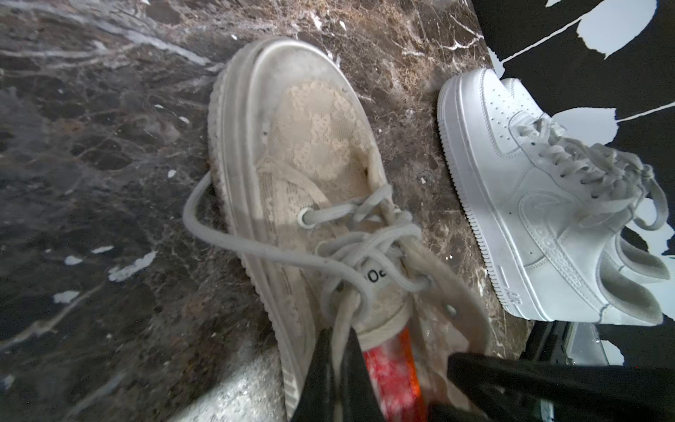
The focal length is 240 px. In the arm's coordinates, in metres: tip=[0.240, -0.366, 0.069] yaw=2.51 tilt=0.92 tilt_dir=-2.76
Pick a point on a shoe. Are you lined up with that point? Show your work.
Shoe: at (552, 195)
Going straight down, the gripper lands at: (278, 319)
Error right in the picture ≈ 0.235 m
Error up in the picture ≈ 0.089 m
Picture right, in the arm's axes = (cos(yaw), sin(yaw)) = (cos(2.51), sin(2.51)) = (-0.807, 0.590)
Picture up, in the arm's axes = (-sin(yaw), cos(yaw)) = (-0.590, -0.807)
Move = error right · picture right + error up · picture up = 0.235 · (-0.807, 0.590) + 0.089 · (-0.590, -0.807) = (-0.242, 0.067) m
Target = tip + move = (0.240, -0.366) + (-0.242, 0.067) = (-0.002, -0.299) m
Length of the move = √((-0.242)² + 0.067²) = 0.251 m
Lined up (within 0.02 m)? 0.251 ≥ 0.02, so no
